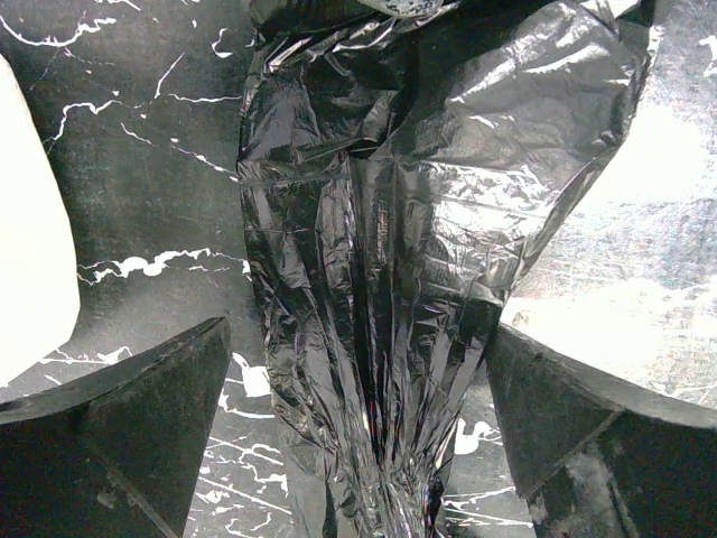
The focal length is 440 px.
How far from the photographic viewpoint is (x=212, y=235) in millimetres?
155

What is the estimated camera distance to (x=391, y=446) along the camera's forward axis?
13.8cm

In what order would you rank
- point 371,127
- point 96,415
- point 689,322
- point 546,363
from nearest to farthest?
point 96,415 → point 546,363 → point 371,127 → point 689,322

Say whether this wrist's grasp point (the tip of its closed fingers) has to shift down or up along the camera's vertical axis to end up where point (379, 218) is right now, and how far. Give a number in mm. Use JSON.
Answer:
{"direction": "up", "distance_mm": 35}

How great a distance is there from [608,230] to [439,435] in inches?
3.35

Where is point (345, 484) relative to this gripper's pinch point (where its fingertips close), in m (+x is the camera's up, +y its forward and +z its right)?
(-0.054, 0.001, -0.003)

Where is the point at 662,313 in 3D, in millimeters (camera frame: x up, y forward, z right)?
(-13, 145, 102)

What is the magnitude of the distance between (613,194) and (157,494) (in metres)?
0.15

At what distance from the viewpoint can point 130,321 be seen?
16.7cm

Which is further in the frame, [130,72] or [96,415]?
[130,72]

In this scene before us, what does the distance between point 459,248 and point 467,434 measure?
0.270 ft

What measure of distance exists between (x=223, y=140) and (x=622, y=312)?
0.15 m

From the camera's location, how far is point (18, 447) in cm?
5.8

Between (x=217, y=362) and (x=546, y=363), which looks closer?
(x=546, y=363)

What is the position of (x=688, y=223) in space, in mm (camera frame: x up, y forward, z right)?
(16, 137, 104)

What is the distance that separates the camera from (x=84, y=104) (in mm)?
147

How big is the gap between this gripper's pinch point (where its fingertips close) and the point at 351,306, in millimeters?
19

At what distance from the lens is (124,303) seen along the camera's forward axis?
0.17m

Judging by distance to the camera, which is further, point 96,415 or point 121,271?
point 121,271

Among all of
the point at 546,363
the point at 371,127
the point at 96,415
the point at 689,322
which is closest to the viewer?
the point at 96,415

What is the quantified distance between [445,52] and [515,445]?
108mm

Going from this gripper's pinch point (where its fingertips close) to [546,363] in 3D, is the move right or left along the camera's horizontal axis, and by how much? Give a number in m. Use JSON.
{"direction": "right", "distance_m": 0.045}

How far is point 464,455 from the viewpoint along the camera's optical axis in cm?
16.8

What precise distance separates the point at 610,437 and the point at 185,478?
99 millimetres

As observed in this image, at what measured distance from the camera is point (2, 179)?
5.32 inches

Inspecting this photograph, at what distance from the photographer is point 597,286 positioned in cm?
14.5

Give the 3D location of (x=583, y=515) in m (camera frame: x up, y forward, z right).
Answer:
(-0.047, 0.083, 0.043)
